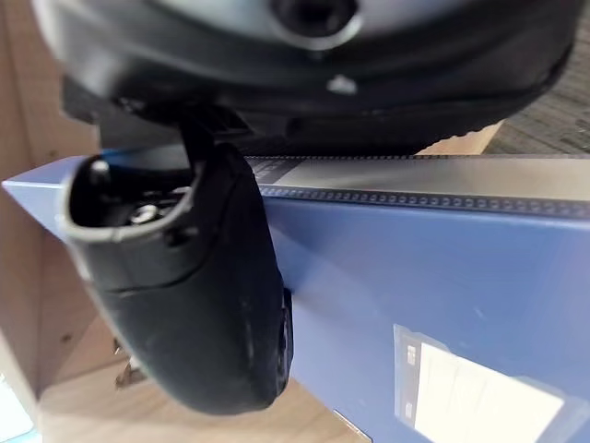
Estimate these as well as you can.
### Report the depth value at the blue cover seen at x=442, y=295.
0.076 m

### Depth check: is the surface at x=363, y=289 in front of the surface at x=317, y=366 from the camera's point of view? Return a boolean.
true

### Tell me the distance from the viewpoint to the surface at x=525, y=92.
0.055 m

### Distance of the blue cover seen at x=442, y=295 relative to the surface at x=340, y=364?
0.068 m

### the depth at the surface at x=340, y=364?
0.124 m

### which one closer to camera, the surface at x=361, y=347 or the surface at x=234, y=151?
the surface at x=234, y=151

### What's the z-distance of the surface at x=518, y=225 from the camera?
0.059 m

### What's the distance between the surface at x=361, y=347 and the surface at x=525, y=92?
0.092 m

